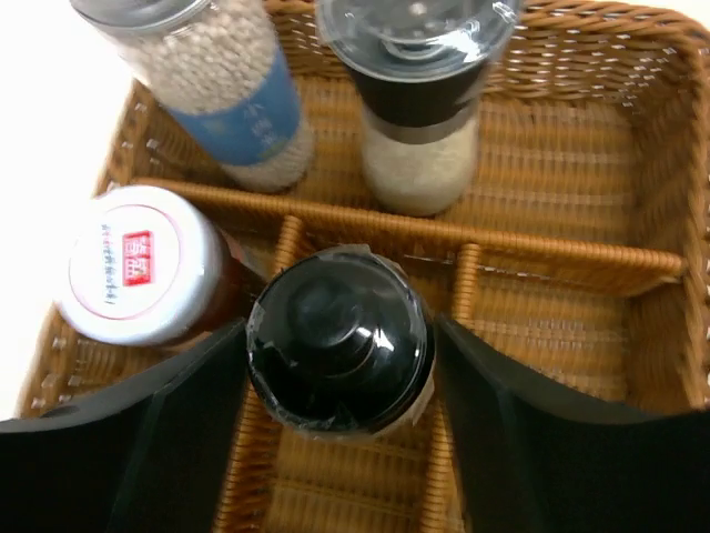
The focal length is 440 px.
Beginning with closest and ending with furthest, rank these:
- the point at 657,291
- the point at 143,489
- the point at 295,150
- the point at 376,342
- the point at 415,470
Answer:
the point at 143,489 < the point at 376,342 < the point at 657,291 < the point at 415,470 < the point at 295,150

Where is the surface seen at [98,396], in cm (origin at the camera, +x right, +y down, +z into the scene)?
(-4.9, 2.4, 8.2)

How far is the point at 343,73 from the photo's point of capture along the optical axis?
0.893 feet

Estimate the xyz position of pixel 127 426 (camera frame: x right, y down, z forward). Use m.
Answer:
(-0.037, 0.025, 0.069)

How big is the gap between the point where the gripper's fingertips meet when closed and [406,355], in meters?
0.035

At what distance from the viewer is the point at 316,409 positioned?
0.387ft

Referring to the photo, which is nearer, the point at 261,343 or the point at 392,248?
the point at 261,343

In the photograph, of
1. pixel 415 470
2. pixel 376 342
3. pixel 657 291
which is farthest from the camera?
pixel 415 470

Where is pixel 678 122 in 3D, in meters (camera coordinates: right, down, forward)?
(0.154, -0.071, 0.207)

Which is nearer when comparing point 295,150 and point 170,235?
point 170,235

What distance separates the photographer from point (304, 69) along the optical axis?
275 millimetres

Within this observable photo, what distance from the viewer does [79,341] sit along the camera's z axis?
210 mm

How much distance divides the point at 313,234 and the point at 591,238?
0.491ft

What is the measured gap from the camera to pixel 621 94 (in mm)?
238

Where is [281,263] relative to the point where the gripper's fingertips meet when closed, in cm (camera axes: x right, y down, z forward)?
(-3.0, -2.2, 5.1)

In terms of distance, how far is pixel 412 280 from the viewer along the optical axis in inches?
9.55

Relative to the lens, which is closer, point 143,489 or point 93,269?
point 143,489

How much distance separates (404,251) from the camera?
222 millimetres

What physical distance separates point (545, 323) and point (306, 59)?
0.208 meters

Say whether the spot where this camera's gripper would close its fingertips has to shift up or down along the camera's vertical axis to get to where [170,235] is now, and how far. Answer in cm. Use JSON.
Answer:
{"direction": "up", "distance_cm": 3.2}

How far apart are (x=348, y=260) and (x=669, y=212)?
0.543ft

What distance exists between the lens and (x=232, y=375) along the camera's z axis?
12.5 cm

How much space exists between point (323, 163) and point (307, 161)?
0.042ft

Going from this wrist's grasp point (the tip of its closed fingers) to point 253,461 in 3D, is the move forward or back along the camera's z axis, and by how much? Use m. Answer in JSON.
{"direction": "forward", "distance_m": 0.051}

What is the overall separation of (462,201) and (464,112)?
93mm

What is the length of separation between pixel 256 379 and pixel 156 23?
0.113 meters

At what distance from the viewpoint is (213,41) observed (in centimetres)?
14.9
